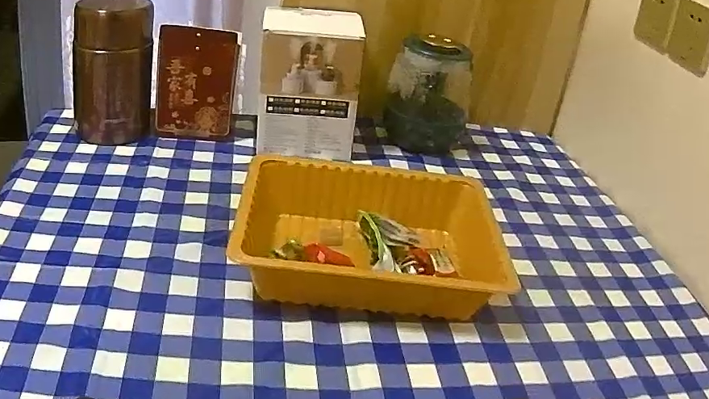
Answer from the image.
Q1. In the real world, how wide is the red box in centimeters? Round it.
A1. Approximately 11 centimetres.

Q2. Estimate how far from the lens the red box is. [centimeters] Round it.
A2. Somewhere near 79 centimetres.

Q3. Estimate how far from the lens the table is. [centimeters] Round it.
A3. That's 49 centimetres.

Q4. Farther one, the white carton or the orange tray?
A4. The white carton is further away.

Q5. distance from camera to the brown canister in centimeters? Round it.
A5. That's 74 centimetres.

